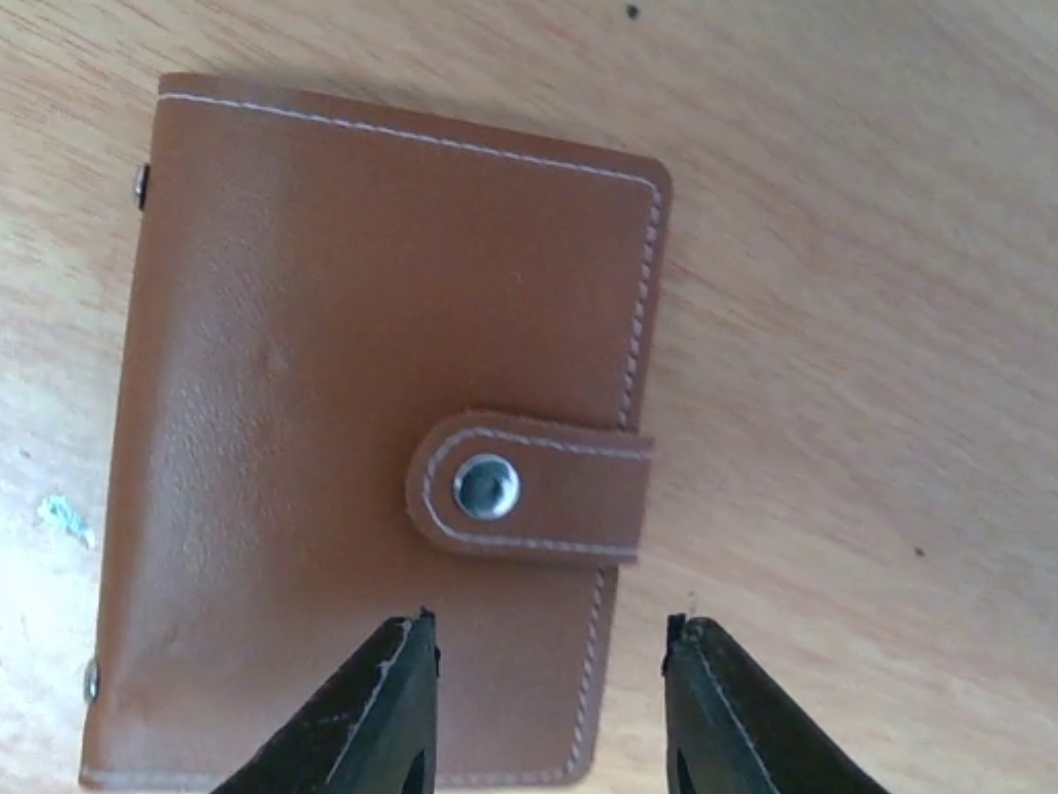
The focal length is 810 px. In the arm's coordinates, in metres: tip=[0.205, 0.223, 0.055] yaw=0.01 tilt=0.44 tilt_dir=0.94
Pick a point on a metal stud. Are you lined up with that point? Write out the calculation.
Metal stud: pixel (488, 486)
Going straight down, the gripper lands at: (495, 569)
Offset right in the picture ≈ -0.002 m
Offset up in the picture ≈ 0.015 m
Picture right, in the arm's axes = (cos(yaw), sin(yaw)) = (cos(0.01), sin(0.01)) = (1.000, 0.010)
Picture up, in the arm's axes = (-sin(yaw), cos(yaw)) = (-0.010, 1.000)
Move = offset right × picture right + offset up × picture up = -0.002 × (1.000, 0.010) + 0.015 × (-0.010, 1.000) = (-0.002, 0.015) m
Target = tip + move = (0.205, 0.223) + (-0.002, 0.015) = (0.203, 0.238) m
Distance to move = √((-0.002)² + 0.015²) = 0.015 m
Lined up (within 0.02 m)? 0.015 < 0.02, so yes
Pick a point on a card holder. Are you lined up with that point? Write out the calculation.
Card holder: pixel (305, 402)
Going straight down, the gripper lands at: (495, 569)
Offset right in the picture ≈ -0.028 m
Offset up in the picture ≈ 0.027 m
Picture right, in the arm's axes = (cos(yaw), sin(yaw)) = (cos(0.01), sin(0.01)) = (1.000, 0.010)
Picture up, in the arm's axes = (-sin(yaw), cos(yaw)) = (-0.010, 1.000)
Move = offset right × picture right + offset up × picture up = -0.028 × (1.000, 0.010) + 0.027 × (-0.010, 1.000) = (-0.028, 0.027) m
Target = tip + move = (0.205, 0.223) + (-0.028, 0.027) = (0.177, 0.250) m
Distance to move = √((-0.028)² + 0.027²) = 0.039 m
Lined up (within 0.02 m)? 0.039 ≥ 0.02, so no
